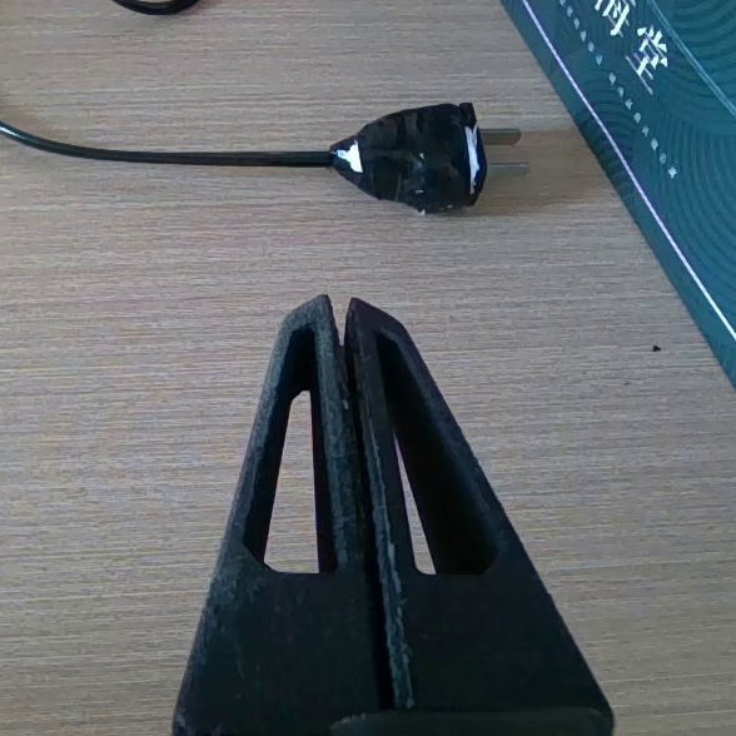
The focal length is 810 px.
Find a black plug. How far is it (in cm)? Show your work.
Location: (411, 160)
Edge pixels: (419, 107), (437, 212)
Apparent size = sqrt((437 - 419)^2 + (212 - 107)^2) = 107 px
Actual size: about 3.3 cm
Depth = focal length * actual size / apparent size = 810 * 3.3 / 107 = 25.0 cm
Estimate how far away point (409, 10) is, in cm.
30.3
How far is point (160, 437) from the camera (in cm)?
23.1
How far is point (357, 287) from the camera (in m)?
0.256
